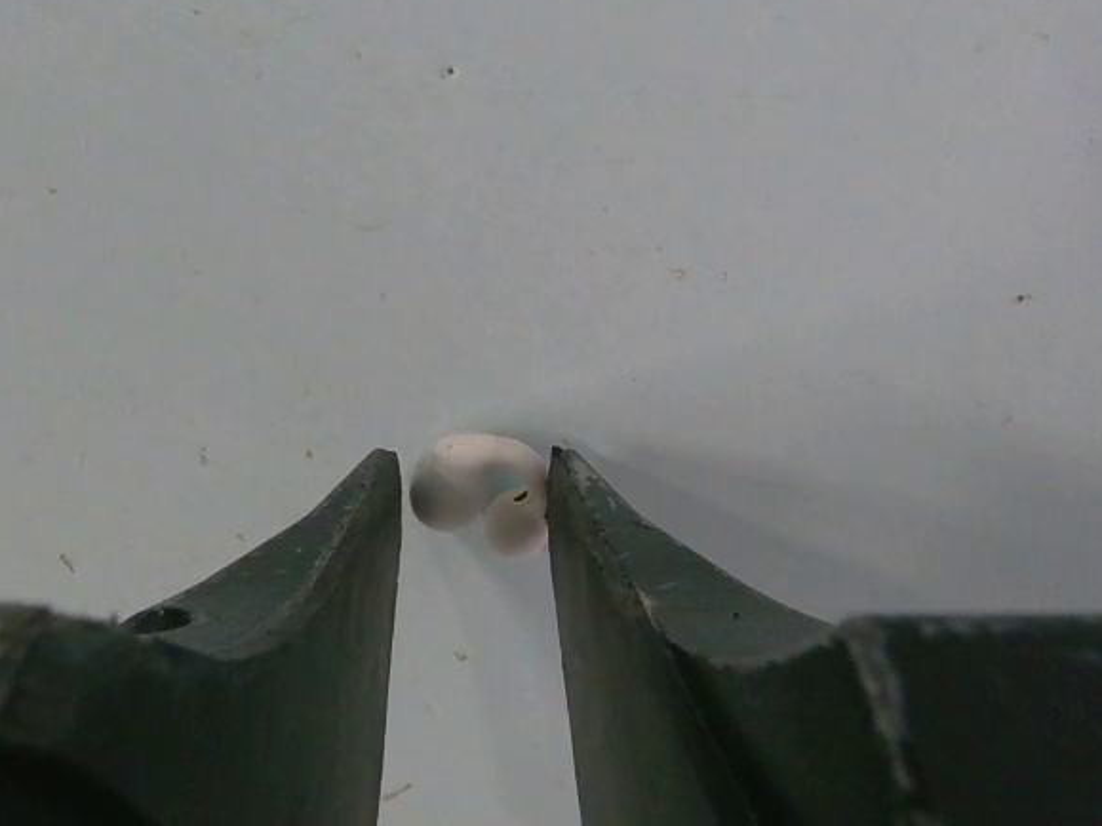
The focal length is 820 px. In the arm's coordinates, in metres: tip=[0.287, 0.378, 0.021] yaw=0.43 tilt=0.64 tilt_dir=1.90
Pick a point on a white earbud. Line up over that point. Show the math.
White earbud: pixel (482, 472)
Spot straight below the gripper: (470, 456)
Gap right in the image: about 0.003 m
Gap up in the image: about -0.003 m
Image right, in the arm's axes = (cos(yaw), sin(yaw)) = (cos(0.43), sin(0.43)) = (0.909, 0.417)
Image up, in the arm's axes = (-sin(yaw), cos(yaw)) = (-0.417, 0.909)
Move = gap right * image right + gap up * image up = 0.003 * (0.909, 0.417) + (-0.003) * (-0.417, 0.909) = (0.004, -0.001) m
New position = tip + move = (0.287, 0.378) + (0.004, -0.001) = (0.291, 0.377) m
Length of the move = sqrt(0.004^2 + (-0.001)^2) = 0.004 m
Lined up before moving (within 0.02 m)? 0.004 < 0.02, so yes
